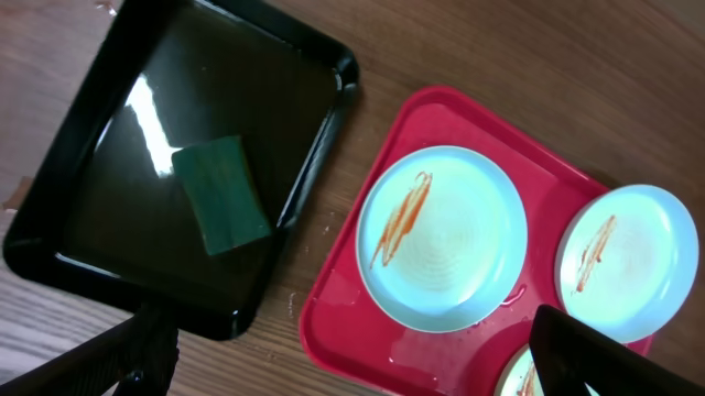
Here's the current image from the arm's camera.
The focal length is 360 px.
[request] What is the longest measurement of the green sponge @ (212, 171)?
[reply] 8.7 cm
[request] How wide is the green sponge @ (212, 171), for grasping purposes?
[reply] 5.0 cm
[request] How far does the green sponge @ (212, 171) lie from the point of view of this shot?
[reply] 29.0 cm
